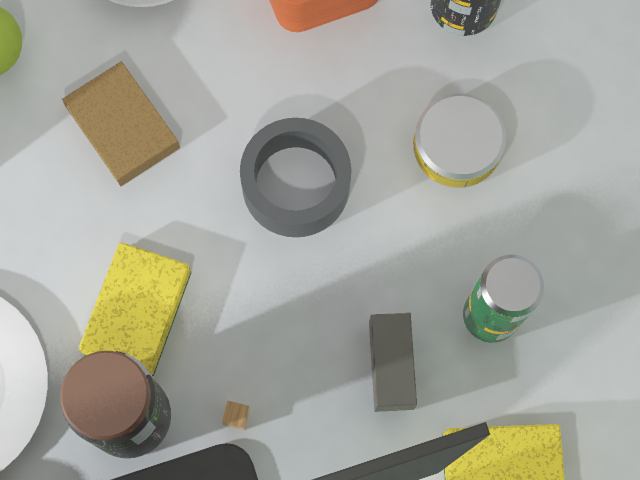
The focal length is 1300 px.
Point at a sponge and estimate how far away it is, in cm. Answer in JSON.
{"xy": [136, 305], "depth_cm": 118.1}
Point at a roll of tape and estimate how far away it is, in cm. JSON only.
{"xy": [298, 138], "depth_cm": 122.1}
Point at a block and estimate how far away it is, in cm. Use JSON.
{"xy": [392, 362], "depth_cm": 115.9}
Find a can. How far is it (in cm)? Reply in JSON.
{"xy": [503, 298], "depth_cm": 107.6}
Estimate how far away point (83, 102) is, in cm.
123.1
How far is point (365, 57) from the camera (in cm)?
127.1
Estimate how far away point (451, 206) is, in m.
1.235
